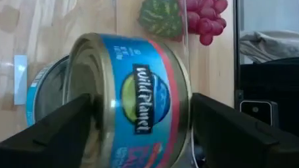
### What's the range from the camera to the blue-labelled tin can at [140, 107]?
9.1 centimetres

